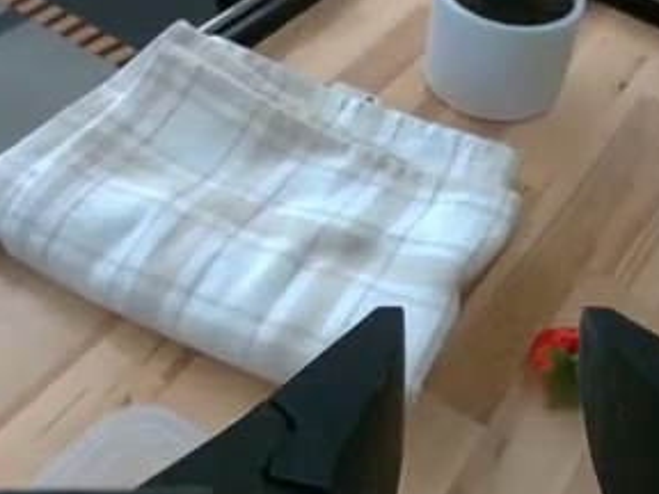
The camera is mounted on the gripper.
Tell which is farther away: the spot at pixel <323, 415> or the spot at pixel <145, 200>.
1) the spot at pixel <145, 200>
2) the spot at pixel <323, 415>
1
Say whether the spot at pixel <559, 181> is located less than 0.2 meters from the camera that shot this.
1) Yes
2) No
2
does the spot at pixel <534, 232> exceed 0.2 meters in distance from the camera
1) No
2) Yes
2
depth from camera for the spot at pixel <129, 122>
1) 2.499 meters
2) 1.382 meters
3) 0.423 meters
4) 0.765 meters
3
